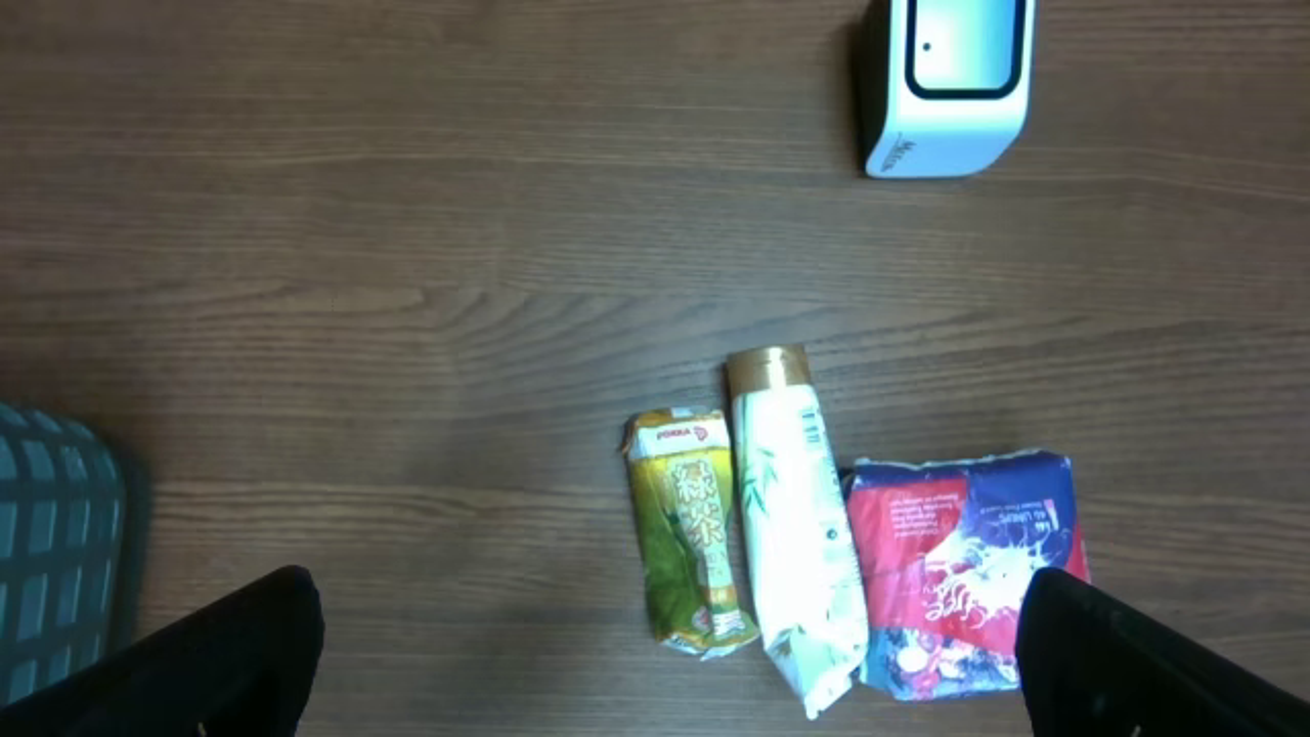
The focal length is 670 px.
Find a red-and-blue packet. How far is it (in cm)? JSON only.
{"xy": [963, 523], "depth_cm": 36.1}
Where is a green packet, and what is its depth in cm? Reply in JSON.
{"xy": [680, 447], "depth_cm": 37.1}
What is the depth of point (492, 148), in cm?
43.7
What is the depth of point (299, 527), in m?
0.393
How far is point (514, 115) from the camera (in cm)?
44.2
